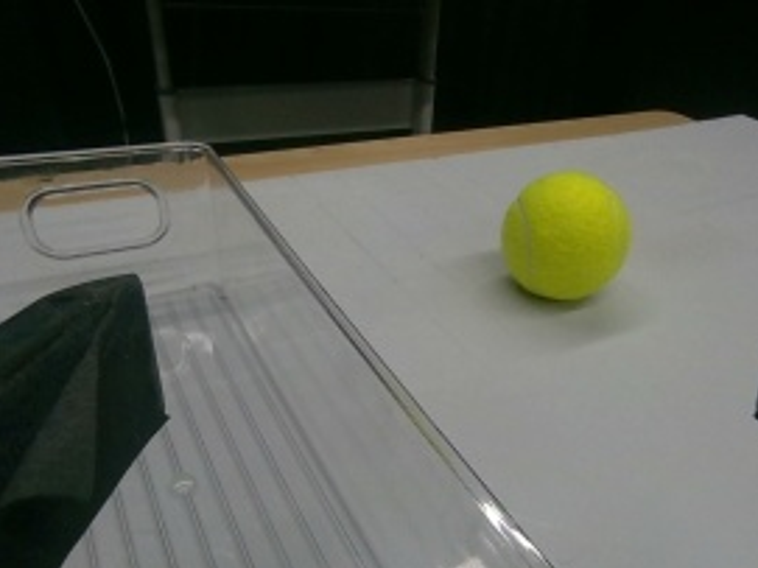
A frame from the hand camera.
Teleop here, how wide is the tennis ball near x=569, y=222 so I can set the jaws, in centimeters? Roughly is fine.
6 cm
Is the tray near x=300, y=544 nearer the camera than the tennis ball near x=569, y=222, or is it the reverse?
the tray
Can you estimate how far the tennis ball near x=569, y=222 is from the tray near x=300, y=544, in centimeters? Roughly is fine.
19 cm
